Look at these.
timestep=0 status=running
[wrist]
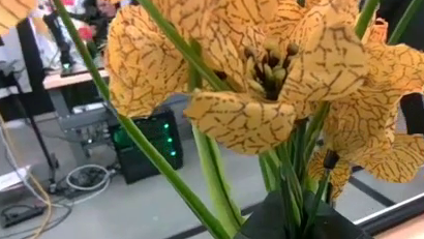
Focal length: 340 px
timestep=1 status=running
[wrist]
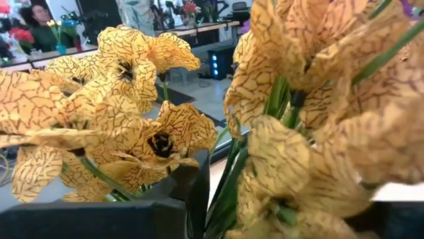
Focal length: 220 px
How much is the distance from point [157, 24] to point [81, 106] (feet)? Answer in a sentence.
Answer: That's roughly 12.8 ft.
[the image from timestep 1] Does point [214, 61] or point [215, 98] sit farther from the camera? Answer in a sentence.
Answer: My answer is point [214, 61].
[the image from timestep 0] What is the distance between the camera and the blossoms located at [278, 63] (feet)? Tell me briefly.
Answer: 0.3 ft, roughly.
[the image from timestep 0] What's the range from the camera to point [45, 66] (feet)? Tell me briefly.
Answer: Estimated at 9.8 ft.
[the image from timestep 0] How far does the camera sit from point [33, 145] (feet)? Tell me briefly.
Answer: Close to 11.3 ft.
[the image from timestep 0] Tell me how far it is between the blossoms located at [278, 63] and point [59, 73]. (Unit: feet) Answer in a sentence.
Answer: I get 9.6 ft.
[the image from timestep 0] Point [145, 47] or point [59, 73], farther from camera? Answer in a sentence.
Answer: Point [59, 73] is farther.
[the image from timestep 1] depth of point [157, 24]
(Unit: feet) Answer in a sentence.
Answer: I'd estimate 11.6 ft.
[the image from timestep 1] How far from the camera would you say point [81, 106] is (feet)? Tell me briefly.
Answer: 0.3 ft.
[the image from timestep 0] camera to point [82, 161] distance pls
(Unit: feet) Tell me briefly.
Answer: Depth: 9.6 ft.
